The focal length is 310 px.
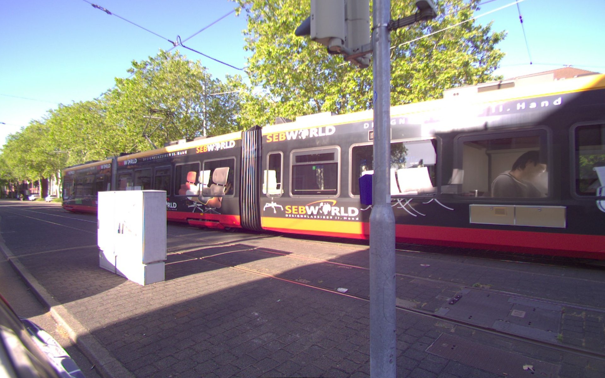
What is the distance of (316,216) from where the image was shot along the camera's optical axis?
26.6ft

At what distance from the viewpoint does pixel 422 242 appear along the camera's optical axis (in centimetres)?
671

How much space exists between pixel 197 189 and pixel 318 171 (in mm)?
4444

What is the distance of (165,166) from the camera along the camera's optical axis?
42.0ft

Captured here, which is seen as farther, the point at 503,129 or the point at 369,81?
the point at 503,129

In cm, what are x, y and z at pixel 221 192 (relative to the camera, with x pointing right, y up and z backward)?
(-254, -15, -1042)

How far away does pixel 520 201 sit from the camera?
571 cm

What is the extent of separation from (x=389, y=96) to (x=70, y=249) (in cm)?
896

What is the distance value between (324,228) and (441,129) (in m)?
3.50

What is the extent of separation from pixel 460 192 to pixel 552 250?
1.74m

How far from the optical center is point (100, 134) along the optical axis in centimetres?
4012

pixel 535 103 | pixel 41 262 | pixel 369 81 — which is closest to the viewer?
pixel 369 81

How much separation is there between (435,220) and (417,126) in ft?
6.53

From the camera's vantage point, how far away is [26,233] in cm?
1167

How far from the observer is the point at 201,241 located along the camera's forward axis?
9140 millimetres

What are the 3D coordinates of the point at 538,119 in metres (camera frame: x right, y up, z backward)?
(4.31, 1.19, -5.61)

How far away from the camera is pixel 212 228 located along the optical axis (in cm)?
1089

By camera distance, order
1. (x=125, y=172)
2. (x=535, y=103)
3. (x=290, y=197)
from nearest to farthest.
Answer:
(x=535, y=103) < (x=290, y=197) < (x=125, y=172)

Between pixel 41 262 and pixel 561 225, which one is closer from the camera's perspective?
pixel 561 225

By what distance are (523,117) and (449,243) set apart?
8.63 feet

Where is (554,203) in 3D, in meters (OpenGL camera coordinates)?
(4.43, -0.26, -5.41)

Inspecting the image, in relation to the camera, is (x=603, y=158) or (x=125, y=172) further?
(x=125, y=172)

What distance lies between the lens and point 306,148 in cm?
849
